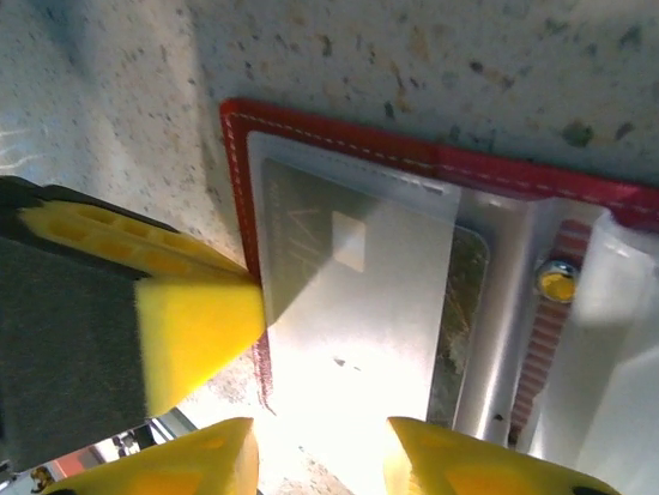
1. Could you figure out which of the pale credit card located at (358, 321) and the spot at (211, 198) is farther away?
The spot at (211, 198).
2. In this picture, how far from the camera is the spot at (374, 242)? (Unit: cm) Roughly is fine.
Roughly 9cm.
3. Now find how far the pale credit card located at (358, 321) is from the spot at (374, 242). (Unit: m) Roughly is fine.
Roughly 0.02m.
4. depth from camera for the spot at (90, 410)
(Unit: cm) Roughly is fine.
Roughly 10cm.
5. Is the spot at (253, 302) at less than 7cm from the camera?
No.
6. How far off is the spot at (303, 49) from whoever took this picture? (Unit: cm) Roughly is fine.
Roughly 9cm.
